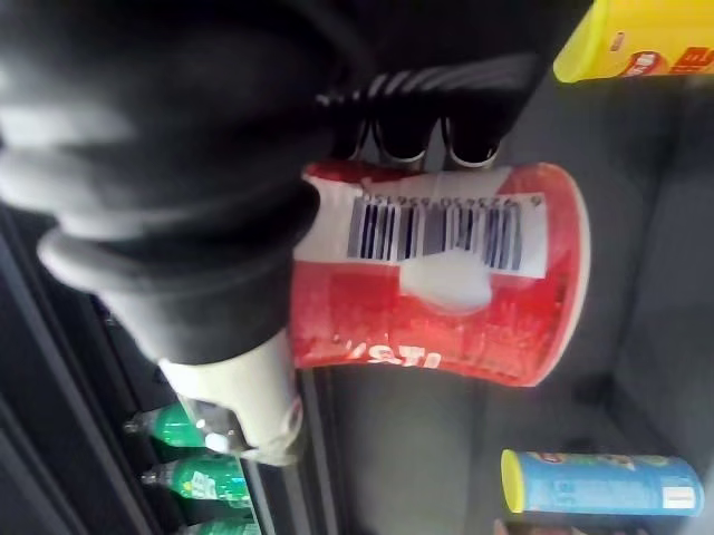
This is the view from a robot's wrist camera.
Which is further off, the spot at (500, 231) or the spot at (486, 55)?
The spot at (500, 231).

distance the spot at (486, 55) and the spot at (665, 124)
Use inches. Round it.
Approx. 18 inches.

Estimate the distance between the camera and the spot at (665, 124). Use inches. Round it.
Approx. 14 inches.

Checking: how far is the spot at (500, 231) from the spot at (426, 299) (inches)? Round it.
Approx. 1 inch.

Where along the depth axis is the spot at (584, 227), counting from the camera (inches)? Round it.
Approx. 3 inches.

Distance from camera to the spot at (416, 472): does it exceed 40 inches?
Nope.

